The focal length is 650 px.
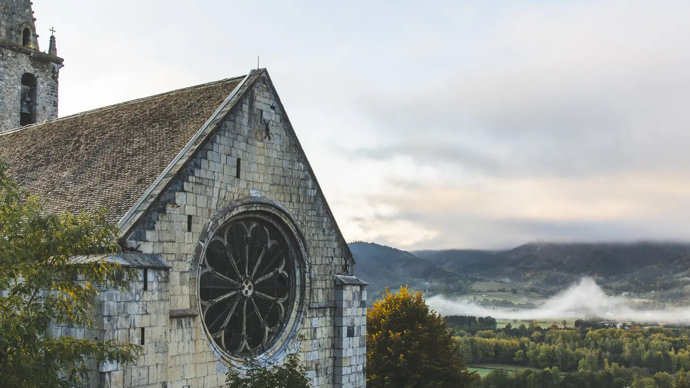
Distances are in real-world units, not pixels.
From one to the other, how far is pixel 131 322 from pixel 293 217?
6.33 meters

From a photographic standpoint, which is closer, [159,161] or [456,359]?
[159,161]

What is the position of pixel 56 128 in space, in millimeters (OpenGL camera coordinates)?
(-10234, 2331, -22396)

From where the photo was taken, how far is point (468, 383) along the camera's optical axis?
96.1 ft

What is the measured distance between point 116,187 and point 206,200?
7.54ft

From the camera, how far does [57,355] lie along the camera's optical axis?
34.7ft

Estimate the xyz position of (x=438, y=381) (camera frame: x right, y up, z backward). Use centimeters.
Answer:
(404, -812, -2852)

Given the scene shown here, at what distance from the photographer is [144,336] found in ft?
46.5

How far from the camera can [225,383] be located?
16.2m

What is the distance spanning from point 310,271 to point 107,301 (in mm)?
7250

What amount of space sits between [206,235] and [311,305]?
184 inches

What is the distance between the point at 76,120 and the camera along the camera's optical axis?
72.5 ft

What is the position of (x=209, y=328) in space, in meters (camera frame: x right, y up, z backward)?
(-3.42, -3.38, -16.28)

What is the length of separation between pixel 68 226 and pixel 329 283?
10.3m

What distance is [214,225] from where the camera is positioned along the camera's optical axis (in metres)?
16.3

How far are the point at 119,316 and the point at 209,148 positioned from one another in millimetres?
4853

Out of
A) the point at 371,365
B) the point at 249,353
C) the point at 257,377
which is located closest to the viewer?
the point at 257,377

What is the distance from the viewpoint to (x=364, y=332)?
21016mm

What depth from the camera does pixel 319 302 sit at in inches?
774

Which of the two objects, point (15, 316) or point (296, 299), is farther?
point (296, 299)

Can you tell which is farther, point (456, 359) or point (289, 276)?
point (456, 359)

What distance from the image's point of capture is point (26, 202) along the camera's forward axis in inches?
475

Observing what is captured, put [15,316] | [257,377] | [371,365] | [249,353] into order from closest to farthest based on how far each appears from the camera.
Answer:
[15,316] → [257,377] → [249,353] → [371,365]
